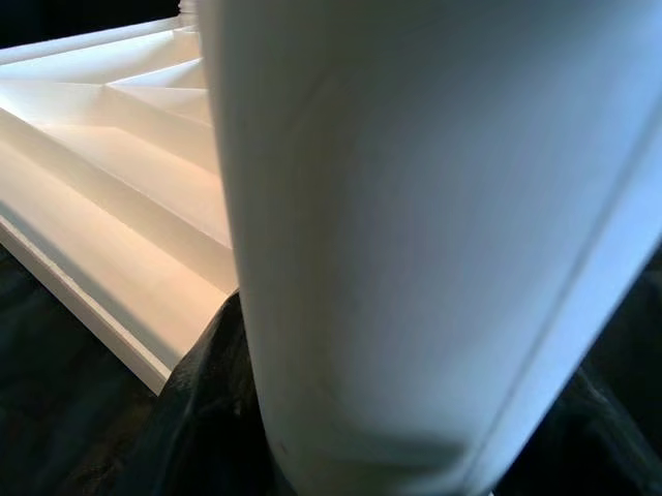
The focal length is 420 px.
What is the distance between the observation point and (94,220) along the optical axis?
0.596 ft

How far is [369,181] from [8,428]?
134 mm

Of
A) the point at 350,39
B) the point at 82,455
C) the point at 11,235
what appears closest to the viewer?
the point at 350,39

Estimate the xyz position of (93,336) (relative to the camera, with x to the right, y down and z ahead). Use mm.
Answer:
(-84, 33, 146)

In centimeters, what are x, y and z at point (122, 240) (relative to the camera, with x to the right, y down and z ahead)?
(-8.6, -0.1, 17.1)

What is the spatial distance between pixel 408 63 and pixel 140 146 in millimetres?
253

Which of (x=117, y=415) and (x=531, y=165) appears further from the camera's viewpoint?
(x=117, y=415)

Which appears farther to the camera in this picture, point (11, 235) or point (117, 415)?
point (11, 235)

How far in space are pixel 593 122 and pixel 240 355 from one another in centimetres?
5.5

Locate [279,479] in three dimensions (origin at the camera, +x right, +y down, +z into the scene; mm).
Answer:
(-8, 36, 63)

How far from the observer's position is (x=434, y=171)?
0.151 feet

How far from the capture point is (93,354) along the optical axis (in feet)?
0.458

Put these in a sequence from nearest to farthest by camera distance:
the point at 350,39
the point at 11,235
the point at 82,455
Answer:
1. the point at 350,39
2. the point at 82,455
3. the point at 11,235

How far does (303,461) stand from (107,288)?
0.117 meters

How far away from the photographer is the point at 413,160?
4.6cm

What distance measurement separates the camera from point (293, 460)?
0.061m

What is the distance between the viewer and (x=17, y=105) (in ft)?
0.945

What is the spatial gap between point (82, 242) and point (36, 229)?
2.3 centimetres

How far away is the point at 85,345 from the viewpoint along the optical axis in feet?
0.468

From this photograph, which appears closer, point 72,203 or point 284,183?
point 284,183

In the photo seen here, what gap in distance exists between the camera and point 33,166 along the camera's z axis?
216 mm

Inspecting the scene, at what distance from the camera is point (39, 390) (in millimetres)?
128

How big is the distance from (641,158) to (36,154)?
266mm
